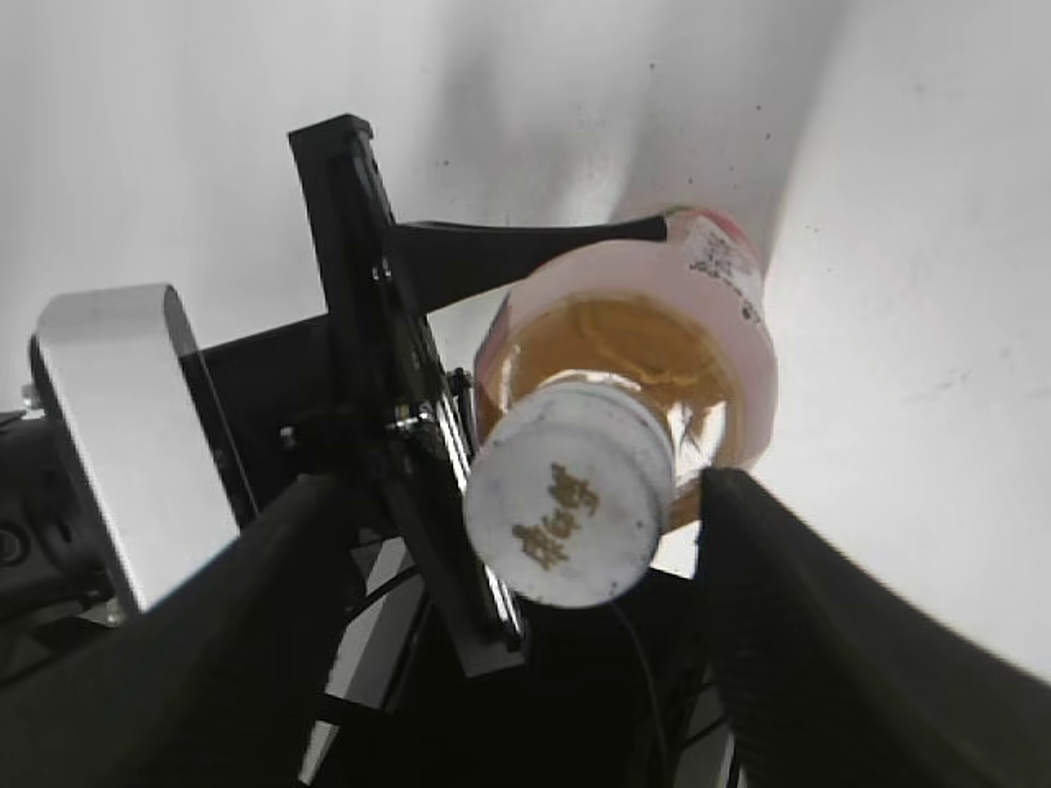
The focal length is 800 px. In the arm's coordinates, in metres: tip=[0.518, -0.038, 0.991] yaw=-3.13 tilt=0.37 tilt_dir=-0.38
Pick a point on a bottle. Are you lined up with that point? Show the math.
Bottle: pixel (626, 368)
Spot straight below the gripper: (521, 533)
Offset right in the picture ≈ 0.010 m
Offset up in the picture ≈ 0.019 m
Picture right, in the arm's axes = (cos(yaw), sin(yaw)) = (cos(-3.13), sin(-3.13)) = (-1.000, -0.012)
Picture up, in the arm's axes = (-sin(yaw), cos(yaw)) = (0.012, -1.000)
Move = offset right · picture right + offset up · picture up = 0.010 · (-1.000, -0.012) + 0.019 · (0.012, -1.000) = (-0.010, -0.019) m
New position = tip + move = (0.518, -0.038) + (-0.010, -0.019) = (0.508, -0.057) m
Length of the move = √((-0.010)² + (-0.019)²) = 0.021 m
Lined up (within 0.02 m)? 0.021 ≥ 0.02, so no
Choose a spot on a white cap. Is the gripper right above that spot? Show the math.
White cap: pixel (570, 485)
Spot straight below the gripper: (521, 533)
Offset right in the picture ≈ 0.010 m
Offset up in the picture ≈ 0.014 m
Picture right, in the arm's axes = (cos(yaw), sin(yaw)) = (cos(-3.13), sin(-3.13)) = (-1.000, -0.012)
Picture up, in the arm's axes = (-sin(yaw), cos(yaw)) = (0.012, -1.000)
Move = offset right · picture right + offset up · picture up = 0.010 · (-1.000, -0.012) + 0.014 · (0.012, -1.000) = (-0.010, -0.014) m
New position = tip + move = (0.518, -0.038) + (-0.010, -0.014) = (0.508, -0.052) m
Length of the move = √((-0.010)² + (-0.014)²) = 0.017 m
Lined up (within 0.02 m)? 0.017 < 0.02, so yes
